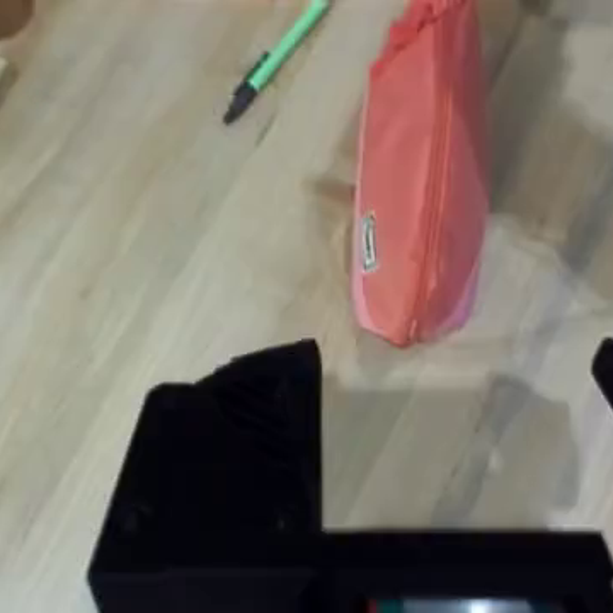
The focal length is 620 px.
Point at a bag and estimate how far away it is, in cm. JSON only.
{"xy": [421, 184], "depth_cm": 35.4}
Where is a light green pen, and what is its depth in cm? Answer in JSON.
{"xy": [274, 58], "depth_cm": 46.7}
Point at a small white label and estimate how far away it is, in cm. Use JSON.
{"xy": [368, 247], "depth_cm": 39.2}
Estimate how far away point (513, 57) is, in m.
0.46
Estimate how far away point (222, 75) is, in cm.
47.7
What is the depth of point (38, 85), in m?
0.49
